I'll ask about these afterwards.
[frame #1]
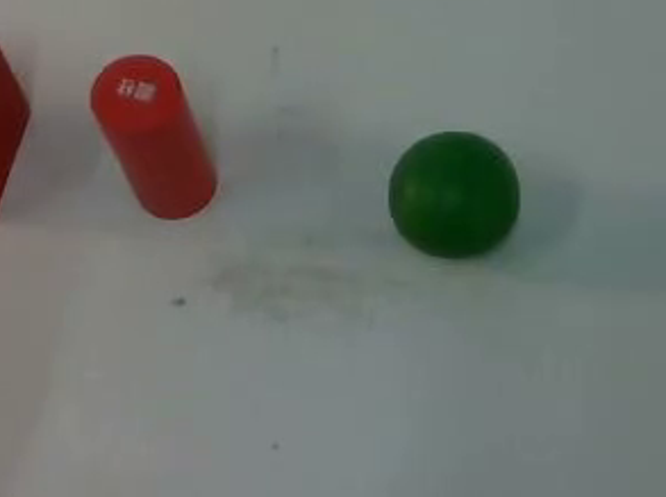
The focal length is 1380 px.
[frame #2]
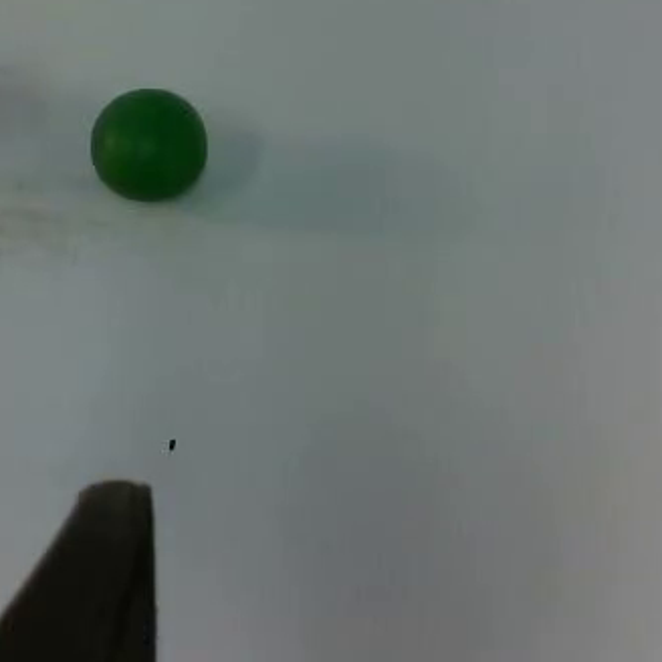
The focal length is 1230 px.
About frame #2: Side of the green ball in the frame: left.
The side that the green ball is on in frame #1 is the right.
